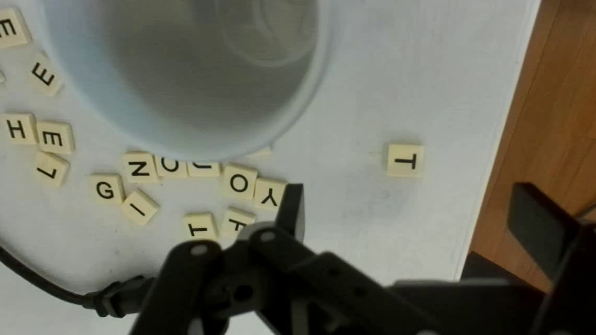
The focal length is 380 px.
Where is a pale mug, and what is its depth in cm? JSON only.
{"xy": [183, 63], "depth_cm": 15.9}
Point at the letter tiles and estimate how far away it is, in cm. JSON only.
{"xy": [140, 168], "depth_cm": 23.1}
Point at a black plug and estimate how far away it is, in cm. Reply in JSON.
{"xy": [117, 297], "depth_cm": 24.2}
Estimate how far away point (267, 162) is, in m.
0.22
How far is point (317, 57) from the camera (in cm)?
10.2
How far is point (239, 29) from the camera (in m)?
0.19
